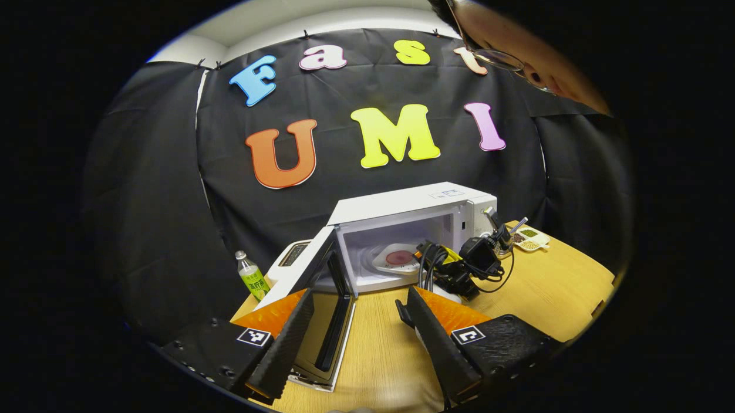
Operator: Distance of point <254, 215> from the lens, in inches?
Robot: 25.9 inches.
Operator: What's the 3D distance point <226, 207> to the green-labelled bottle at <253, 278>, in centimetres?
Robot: 44.6 centimetres.
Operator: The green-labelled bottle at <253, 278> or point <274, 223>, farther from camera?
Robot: Point <274, 223>.
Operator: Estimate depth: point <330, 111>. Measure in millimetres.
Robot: 650 millimetres.
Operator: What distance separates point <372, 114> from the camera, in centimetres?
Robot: 67.6 centimetres.
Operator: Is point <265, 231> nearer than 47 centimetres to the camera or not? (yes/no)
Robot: No.
